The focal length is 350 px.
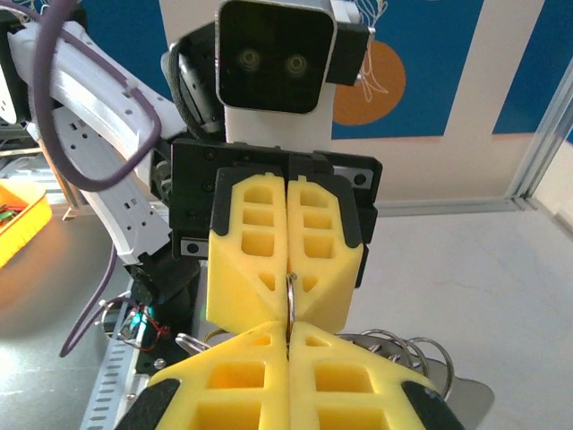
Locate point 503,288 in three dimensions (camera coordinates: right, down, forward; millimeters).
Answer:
(372, 126, 593)

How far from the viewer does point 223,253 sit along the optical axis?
0.351ft

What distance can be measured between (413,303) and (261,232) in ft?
1.704

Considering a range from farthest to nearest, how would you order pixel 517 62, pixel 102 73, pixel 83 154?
pixel 517 62 → pixel 83 154 → pixel 102 73

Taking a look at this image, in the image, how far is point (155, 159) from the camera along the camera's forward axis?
0.929ft

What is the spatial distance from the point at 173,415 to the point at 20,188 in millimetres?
837

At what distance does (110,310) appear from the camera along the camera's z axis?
0.550 m

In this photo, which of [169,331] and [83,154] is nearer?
[83,154]

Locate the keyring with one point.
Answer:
(291, 296)

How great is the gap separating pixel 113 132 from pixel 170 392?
0.955ft

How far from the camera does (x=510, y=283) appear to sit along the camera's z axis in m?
0.602

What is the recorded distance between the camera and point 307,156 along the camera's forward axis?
0.512 ft

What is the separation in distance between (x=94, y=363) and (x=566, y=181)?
936 millimetres

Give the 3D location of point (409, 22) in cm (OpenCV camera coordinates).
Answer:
(21.3, -32.8, 59.5)

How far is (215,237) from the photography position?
111 millimetres

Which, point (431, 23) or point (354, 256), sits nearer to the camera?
point (354, 256)

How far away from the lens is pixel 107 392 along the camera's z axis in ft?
1.484

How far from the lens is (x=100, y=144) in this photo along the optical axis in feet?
1.316
